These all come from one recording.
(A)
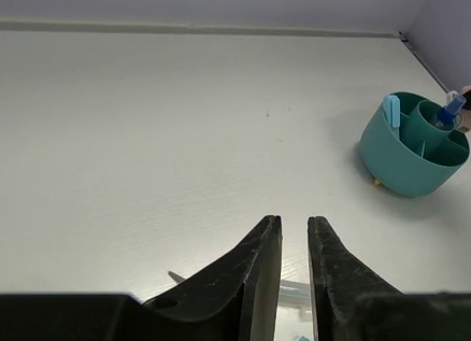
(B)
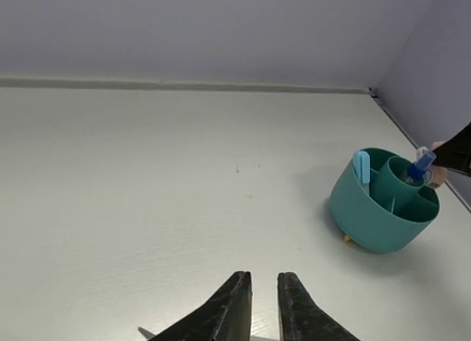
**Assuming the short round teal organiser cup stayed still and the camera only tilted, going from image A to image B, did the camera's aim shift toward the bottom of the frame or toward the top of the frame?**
toward the top of the frame

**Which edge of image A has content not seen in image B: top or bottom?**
bottom

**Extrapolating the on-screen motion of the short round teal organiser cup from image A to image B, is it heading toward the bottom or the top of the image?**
the bottom

